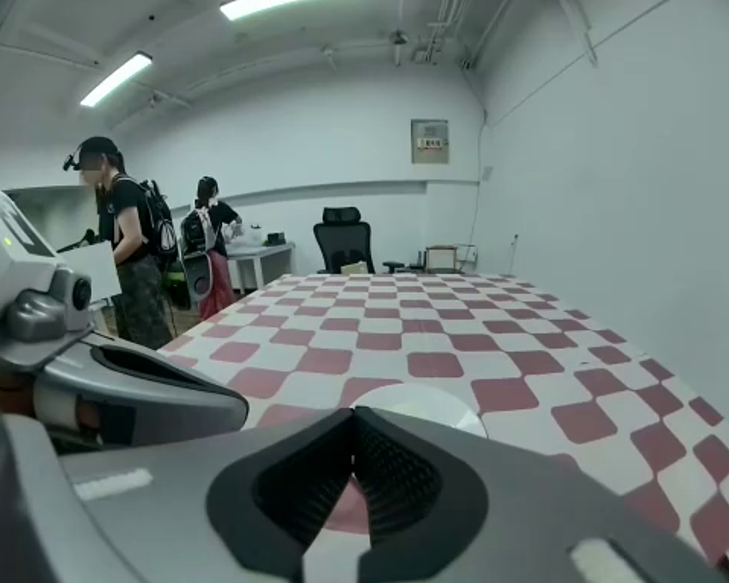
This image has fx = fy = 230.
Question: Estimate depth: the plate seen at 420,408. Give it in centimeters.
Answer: roughly 25 cm

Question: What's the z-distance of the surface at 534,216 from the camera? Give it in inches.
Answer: roughly 63 in

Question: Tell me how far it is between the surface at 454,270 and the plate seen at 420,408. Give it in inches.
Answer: roughly 99 in

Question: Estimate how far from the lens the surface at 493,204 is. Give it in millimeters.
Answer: roughly 2249 mm

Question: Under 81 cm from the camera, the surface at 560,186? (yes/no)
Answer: no

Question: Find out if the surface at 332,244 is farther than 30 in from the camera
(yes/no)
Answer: yes

